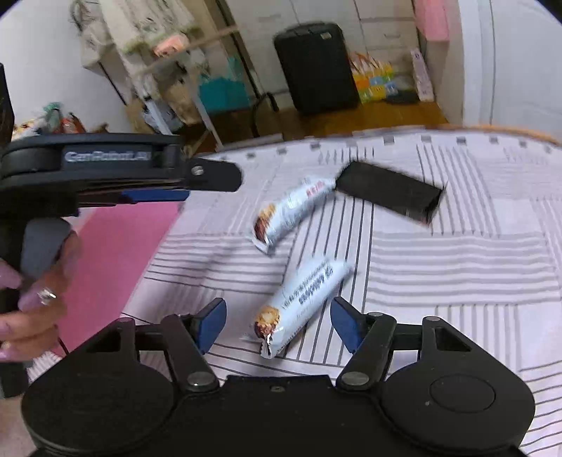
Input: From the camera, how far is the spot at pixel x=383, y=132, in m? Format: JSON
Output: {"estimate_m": 0.341}
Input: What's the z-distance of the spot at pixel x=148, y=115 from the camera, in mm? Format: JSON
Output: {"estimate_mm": 1384}
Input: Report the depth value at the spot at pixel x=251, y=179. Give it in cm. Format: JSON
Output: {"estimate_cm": 35.9}
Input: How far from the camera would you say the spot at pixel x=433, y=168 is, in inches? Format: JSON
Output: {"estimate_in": 10.1}
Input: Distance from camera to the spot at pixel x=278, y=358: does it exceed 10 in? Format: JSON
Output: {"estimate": false}
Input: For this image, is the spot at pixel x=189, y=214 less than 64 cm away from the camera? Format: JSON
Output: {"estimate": true}
